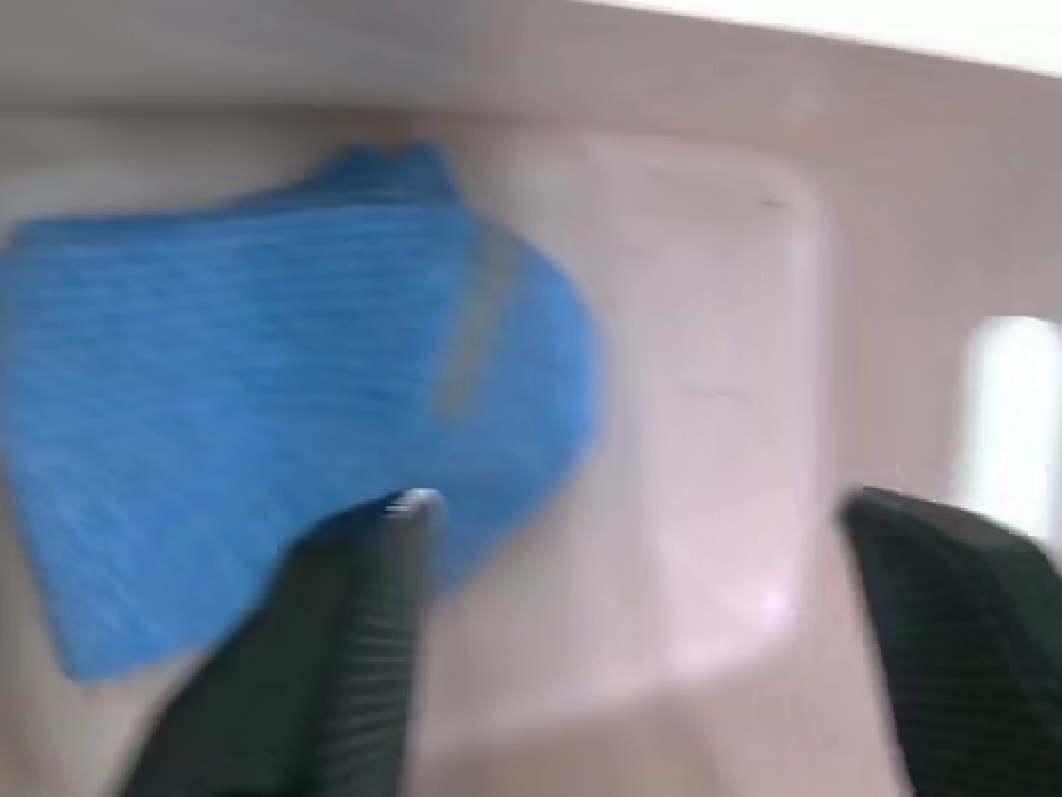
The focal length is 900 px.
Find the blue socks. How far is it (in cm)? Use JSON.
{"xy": [275, 401], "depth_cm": 16.1}
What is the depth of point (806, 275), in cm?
23.9
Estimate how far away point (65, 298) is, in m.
0.139
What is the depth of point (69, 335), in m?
0.140
